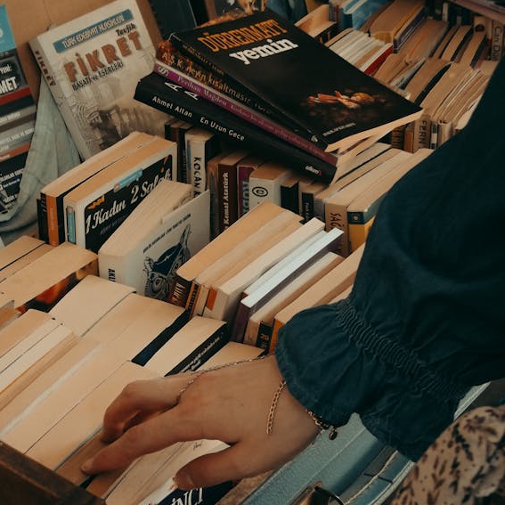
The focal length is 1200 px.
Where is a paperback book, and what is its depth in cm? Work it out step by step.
Location: (297, 79)
Opposite edges: (173, 33), (401, 124)
Size in the image = √((401 - 173)² + (124 - 33)²) = 245 px
Actual size ≈ 22.2 cm
Depth = focal length · actual size / size in the image = 1200 · 22.2 / 245 = 108.7 cm
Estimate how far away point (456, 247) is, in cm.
74.5
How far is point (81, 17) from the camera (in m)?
1.08
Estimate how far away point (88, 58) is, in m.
1.08
